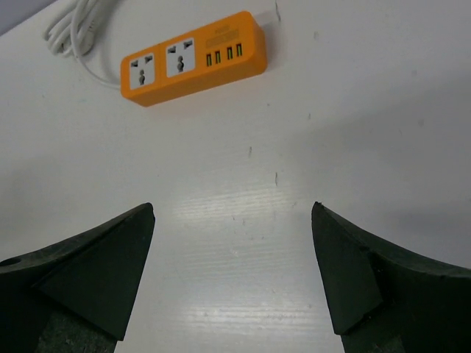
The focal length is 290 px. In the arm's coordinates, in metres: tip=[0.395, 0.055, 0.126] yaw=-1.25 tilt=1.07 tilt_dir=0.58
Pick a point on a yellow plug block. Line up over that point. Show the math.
Yellow plug block: pixel (224, 51)
Where the gripper would land: (294, 212)
Gap right in the image ≈ -0.051 m
Gap up in the image ≈ 0.144 m
Image right, in the arm's axes = (cos(yaw), sin(yaw)) = (cos(-1.25), sin(-1.25)) = (0.315, -0.949)
Image up, in the arm's axes = (-sin(yaw), cos(yaw)) = (0.949, 0.315)
Move = gap right × image right + gap up × image up = -0.051 × (0.315, -0.949) + 0.144 × (0.949, 0.315) = (0.121, 0.094) m
Goal = tip + move = (0.395, 0.055) + (0.121, 0.094) = (0.516, 0.149) m
Length of the move = √(0.121² + 0.094²) = 0.153 m
Lined up before the move (within 0.02 m)? 0.153 ≥ 0.02, so no
